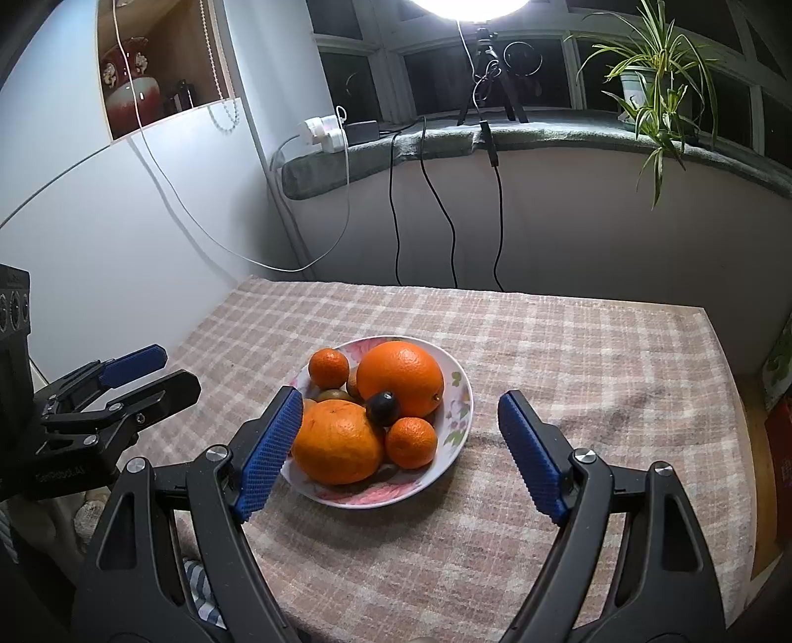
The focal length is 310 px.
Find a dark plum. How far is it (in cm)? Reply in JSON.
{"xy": [382, 408], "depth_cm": 20.7}
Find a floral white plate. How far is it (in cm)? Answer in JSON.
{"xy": [461, 395], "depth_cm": 24.0}
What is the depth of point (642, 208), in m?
0.322
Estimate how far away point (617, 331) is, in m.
0.279
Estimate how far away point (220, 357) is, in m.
0.401
